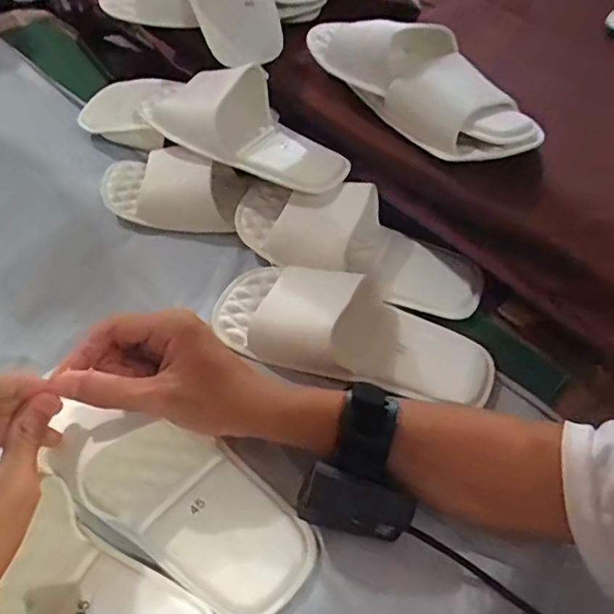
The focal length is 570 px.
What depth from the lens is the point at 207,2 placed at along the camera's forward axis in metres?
0.562

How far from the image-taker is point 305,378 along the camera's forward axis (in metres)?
0.457

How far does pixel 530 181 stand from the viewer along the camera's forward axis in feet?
1.553

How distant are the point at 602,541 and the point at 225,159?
16.68 inches

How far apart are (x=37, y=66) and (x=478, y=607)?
2.480 ft

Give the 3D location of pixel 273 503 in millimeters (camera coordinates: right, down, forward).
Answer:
(-22, 131, 379)

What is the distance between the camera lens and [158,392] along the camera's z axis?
13.94 inches

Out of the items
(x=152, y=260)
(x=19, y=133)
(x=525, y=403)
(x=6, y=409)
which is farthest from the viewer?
(x=19, y=133)

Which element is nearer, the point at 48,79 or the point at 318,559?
the point at 318,559

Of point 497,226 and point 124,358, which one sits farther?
point 497,226

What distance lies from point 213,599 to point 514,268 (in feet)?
1.081

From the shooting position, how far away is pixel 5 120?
0.663 meters

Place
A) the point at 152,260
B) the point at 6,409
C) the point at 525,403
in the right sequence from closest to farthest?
the point at 6,409 → the point at 525,403 → the point at 152,260

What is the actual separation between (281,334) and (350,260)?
3.91 inches

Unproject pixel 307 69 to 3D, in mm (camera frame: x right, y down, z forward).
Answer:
(0, -230, 546)

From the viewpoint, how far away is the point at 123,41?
2.490ft

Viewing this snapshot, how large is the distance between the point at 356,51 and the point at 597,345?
1.059ft

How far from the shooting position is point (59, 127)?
2.147 ft

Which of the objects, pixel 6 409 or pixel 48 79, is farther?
pixel 48 79

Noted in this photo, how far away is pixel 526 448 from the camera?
36.2cm

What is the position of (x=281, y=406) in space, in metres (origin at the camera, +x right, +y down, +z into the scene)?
(-0.017, 0.066, 0.375)

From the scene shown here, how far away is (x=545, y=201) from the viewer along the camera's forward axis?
478mm

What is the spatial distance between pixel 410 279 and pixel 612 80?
13.04 inches
